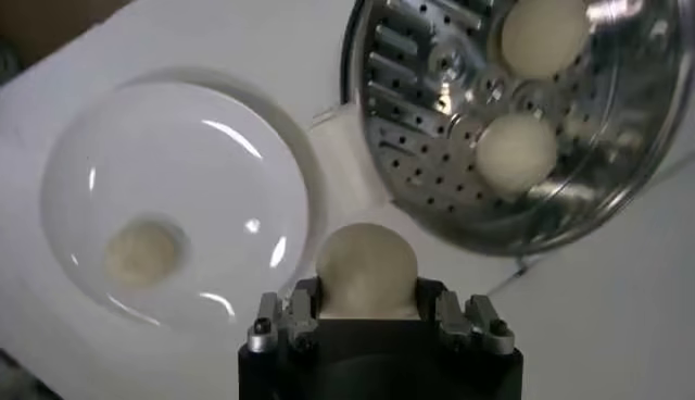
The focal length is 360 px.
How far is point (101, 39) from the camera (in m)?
0.410
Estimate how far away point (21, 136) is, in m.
0.418
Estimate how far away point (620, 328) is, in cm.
63.1
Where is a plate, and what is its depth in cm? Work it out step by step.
Position in the image: (169, 154)
Edges: (48, 163), (304, 248)
Apparent size = sqrt((304 - 48)**2 + (248 - 163)**2) = 270 px
Actual size ~ 31.8 cm
Distance = focal length * actual size / apparent size = 360 * 31.8 / 270 = 42.4 cm
